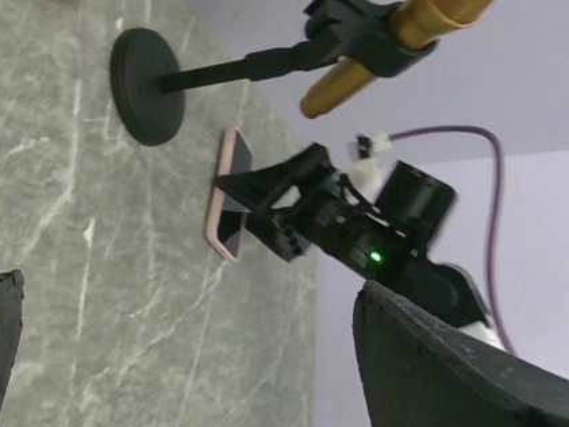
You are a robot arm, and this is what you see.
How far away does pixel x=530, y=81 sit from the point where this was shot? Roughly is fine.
786 mm

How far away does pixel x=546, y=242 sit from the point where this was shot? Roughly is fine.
947 mm

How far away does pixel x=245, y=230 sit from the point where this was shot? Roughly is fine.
748 mm

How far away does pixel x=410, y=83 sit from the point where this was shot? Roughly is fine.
792 mm

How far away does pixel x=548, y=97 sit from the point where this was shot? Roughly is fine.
825 mm

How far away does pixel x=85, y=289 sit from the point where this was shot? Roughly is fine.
445 mm

